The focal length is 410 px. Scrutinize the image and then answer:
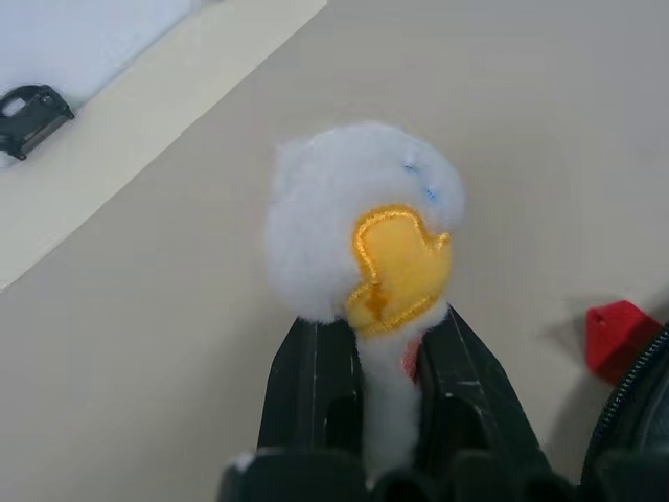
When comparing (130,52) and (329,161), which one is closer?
(329,161)

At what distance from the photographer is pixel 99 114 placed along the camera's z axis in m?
0.469

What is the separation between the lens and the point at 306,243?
7.0 cm

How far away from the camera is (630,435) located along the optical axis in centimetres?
11.4

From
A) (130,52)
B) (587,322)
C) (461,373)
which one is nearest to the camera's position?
(461,373)

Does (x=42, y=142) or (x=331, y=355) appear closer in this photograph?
(x=331, y=355)

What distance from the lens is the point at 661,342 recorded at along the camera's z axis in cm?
12.0

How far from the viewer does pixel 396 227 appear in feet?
0.225

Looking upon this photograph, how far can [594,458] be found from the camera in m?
0.117

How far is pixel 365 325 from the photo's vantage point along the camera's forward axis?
0.231 ft

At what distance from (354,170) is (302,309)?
0.085ft

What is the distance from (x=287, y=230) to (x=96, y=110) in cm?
52.0

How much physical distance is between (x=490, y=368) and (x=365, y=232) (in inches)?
1.19

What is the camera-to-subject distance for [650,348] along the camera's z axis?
0.121m

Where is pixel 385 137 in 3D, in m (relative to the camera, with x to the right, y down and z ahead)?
(0.009, -0.021, 0.076)

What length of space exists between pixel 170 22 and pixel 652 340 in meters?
0.561

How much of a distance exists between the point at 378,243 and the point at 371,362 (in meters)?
0.021

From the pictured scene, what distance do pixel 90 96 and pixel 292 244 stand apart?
525mm

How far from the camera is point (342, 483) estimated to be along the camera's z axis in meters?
0.054

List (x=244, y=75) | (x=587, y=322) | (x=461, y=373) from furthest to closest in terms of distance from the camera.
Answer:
(x=244, y=75) > (x=587, y=322) > (x=461, y=373)

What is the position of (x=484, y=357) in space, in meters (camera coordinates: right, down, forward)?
(0.025, 0.018, 0.069)

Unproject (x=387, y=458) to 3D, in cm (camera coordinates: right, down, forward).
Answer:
(0.9, 3.5, 6.9)

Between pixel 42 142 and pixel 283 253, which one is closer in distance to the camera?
pixel 283 253
